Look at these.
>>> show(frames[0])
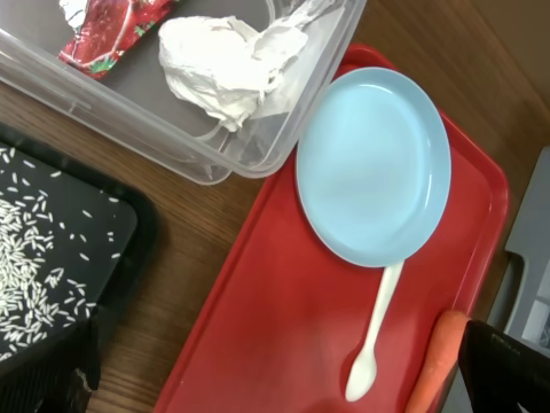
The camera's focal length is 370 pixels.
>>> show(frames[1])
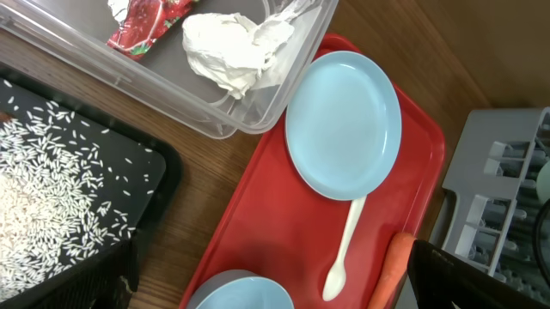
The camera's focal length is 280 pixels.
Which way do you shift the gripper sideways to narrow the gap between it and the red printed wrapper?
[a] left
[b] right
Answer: [a] left
